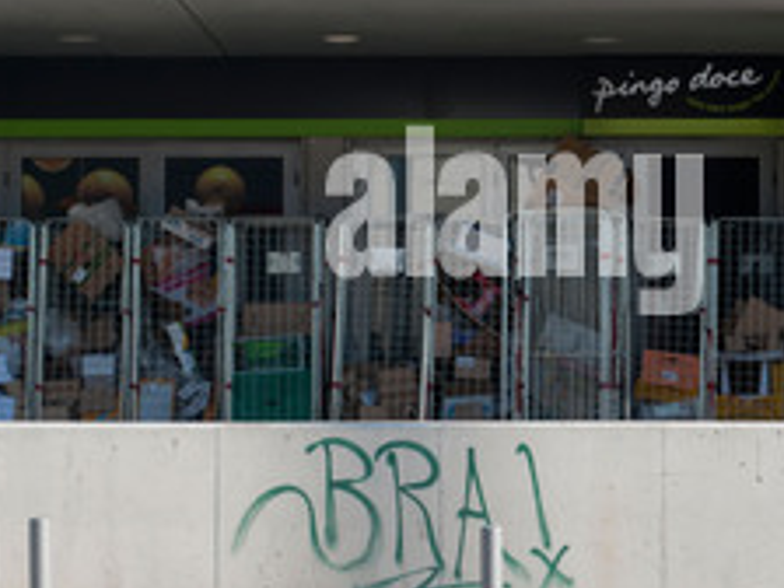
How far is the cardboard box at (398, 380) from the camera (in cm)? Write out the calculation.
Endpoints: (373, 382), (418, 382)
Real span ≈ 33.2 cm
Apparent span = 418 − 373 = 45 px
Focal length ≈ 2610 px
Distance from the camera = focal length × real span / apparent span = 2610 × 33.2 / 45 = 1925.6 cm
